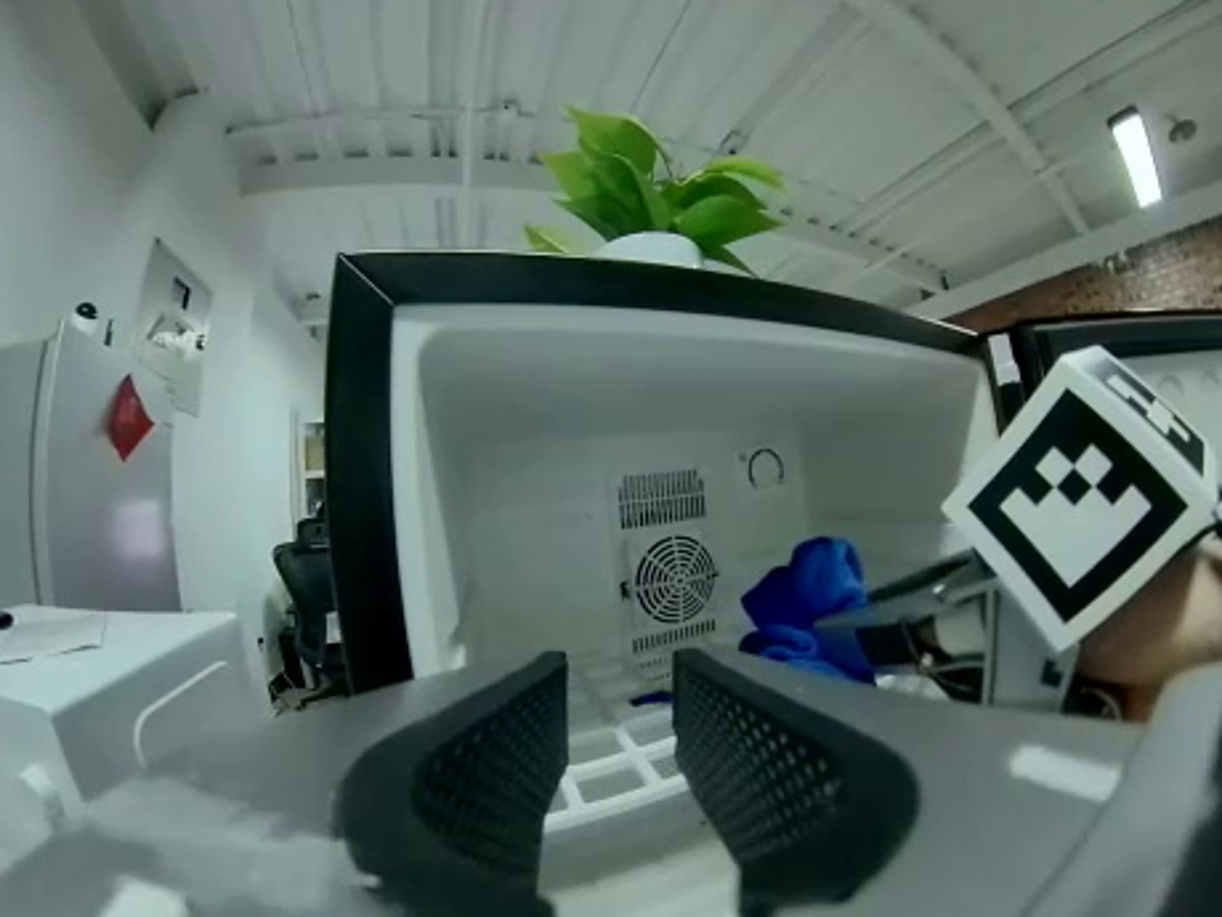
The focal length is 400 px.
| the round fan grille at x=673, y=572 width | 7.8 cm. |
